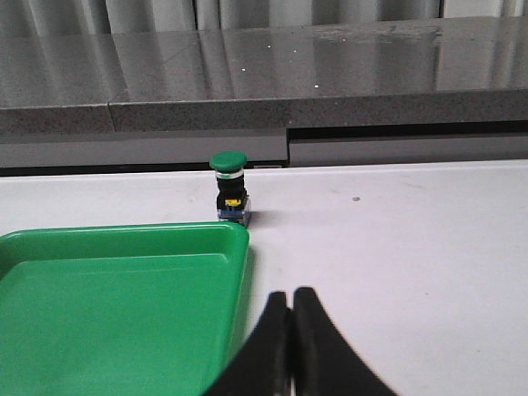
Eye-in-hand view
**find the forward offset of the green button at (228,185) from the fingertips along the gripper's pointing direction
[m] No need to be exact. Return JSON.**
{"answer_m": 0.33}

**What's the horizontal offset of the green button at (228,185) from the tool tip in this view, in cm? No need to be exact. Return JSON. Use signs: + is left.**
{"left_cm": 7}

